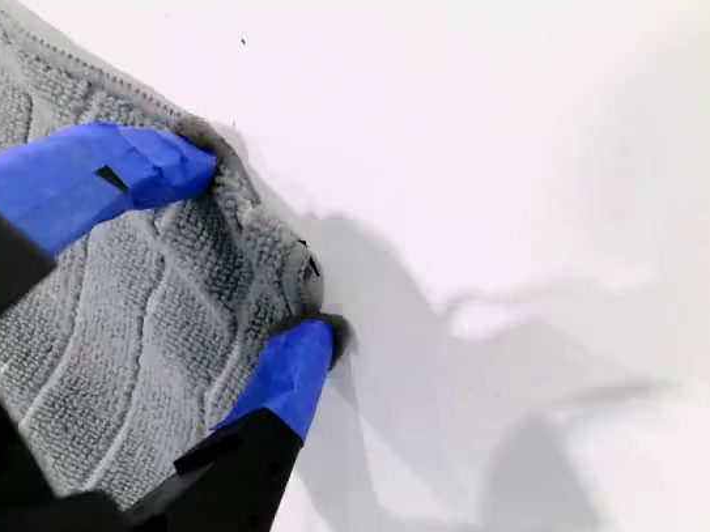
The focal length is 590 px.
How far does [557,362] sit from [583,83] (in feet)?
0.17

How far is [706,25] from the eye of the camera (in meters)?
0.09

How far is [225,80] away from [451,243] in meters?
0.06

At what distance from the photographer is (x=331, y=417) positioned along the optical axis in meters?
0.15

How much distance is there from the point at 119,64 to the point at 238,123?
0.03 m

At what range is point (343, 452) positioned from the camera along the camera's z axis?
5.87 inches

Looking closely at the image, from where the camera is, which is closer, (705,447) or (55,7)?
(705,447)

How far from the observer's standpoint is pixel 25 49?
5.71 inches

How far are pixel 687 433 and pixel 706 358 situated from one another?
0.052 feet

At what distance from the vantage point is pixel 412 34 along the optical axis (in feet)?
0.35

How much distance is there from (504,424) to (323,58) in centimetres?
8.3

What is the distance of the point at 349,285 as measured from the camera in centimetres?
13.0

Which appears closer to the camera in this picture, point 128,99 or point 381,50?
point 381,50

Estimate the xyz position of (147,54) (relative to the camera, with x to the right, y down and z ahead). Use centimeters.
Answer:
(-4.7, -4.8, 13.4)

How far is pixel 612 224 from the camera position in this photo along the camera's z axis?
0.332ft

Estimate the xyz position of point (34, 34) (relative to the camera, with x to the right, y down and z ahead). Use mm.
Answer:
(-77, -56, 145)

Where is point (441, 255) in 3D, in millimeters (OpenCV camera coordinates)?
(17, -2, 118)

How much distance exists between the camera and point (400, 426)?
13.7cm

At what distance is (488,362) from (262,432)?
0.05 metres

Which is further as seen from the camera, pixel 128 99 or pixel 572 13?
pixel 128 99

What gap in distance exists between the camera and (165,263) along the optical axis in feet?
0.47
